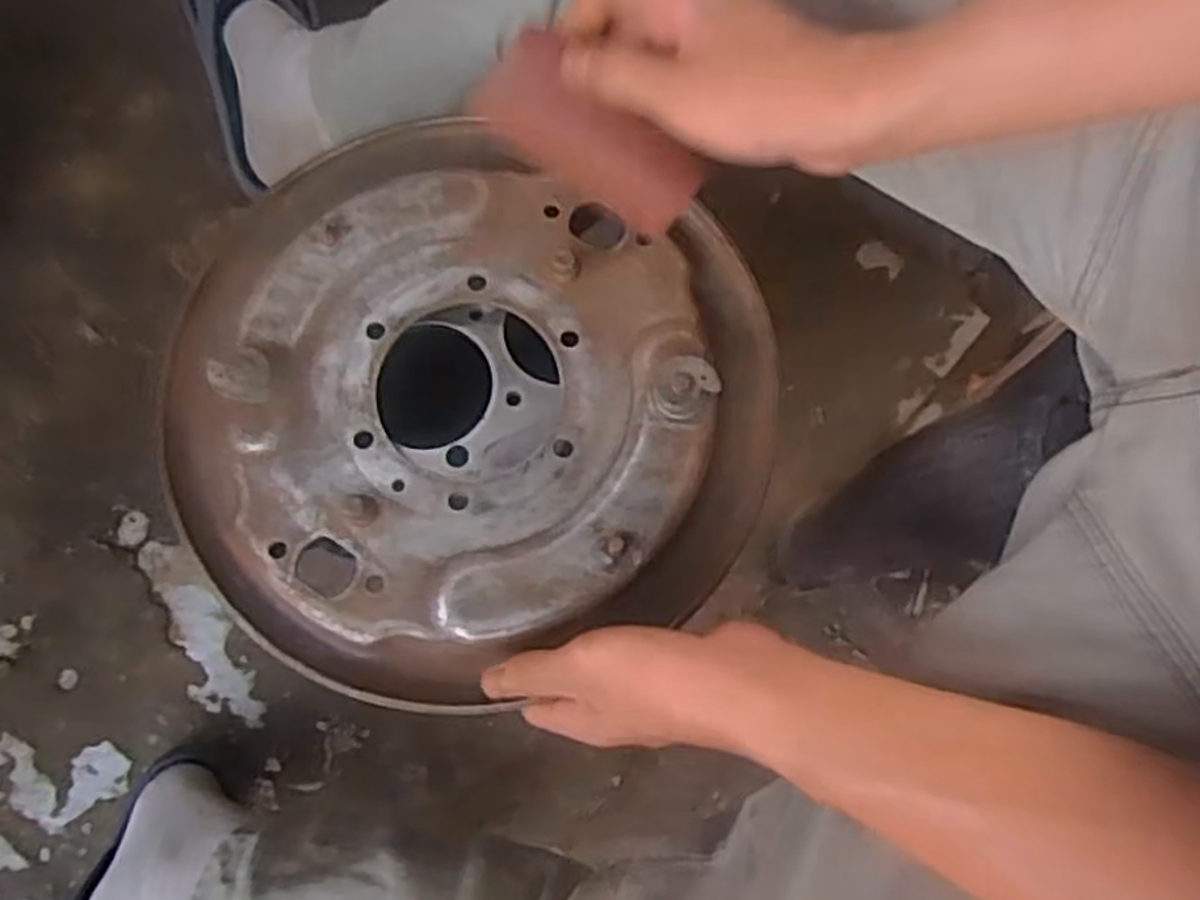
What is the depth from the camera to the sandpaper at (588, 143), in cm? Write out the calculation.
Edge pixels: (501, 59), (680, 216)
Real size parallel to the image plane ≈ 10.4 cm
Size in pixels = √((680 - 501)² + (216 - 59)²) = 238 px
Focal length ≈ 910 px
Distance = focal length · real size / size in pixels = 910 · 10.4 / 238 = 39.8 cm
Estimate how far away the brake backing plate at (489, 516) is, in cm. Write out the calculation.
Edge pixels: (164, 405), (779, 405)
Real size parallel to the image plane ≈ 30.5 cm
Size in pixels = 779 - 164 = 615 px
Distance = focal length · real size / size in pixels = 910 · 30.5 / 615 = 45.1 cm
